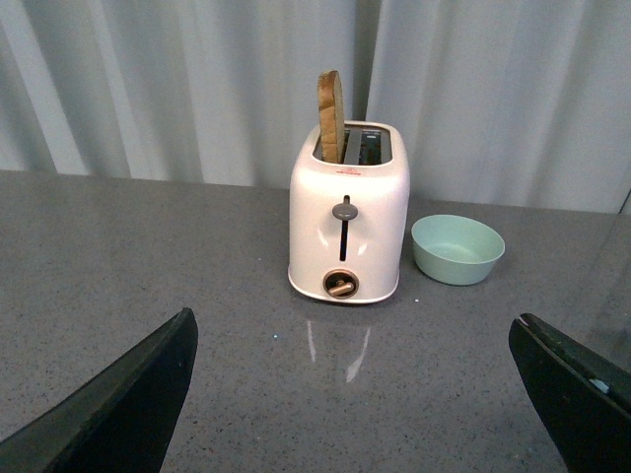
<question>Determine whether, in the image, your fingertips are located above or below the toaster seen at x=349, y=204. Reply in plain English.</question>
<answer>In the image, the fingertips are below the toaster seen at x=349, y=204.</answer>
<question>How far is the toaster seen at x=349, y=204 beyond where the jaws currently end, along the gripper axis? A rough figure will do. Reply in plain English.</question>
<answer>Around 26 centimetres to go.</answer>
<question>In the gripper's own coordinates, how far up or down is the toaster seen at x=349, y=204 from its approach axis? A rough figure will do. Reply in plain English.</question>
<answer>Shift 9 centimetres down.</answer>
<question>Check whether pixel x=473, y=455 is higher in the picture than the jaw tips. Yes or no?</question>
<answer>No.</answer>
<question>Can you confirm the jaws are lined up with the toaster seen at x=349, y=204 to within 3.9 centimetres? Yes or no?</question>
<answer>no</answer>
